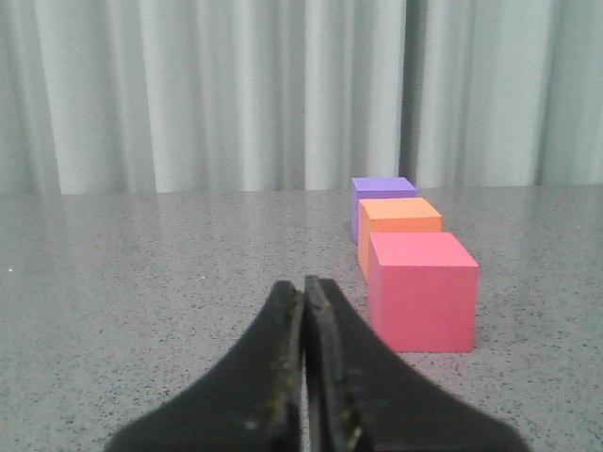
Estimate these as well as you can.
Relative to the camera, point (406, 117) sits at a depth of 72 cm.
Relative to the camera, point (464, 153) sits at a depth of 75 cm.
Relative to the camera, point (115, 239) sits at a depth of 52 cm.
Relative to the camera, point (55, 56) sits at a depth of 65 cm.
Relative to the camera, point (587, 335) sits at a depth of 32 cm.
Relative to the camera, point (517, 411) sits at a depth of 25 cm.
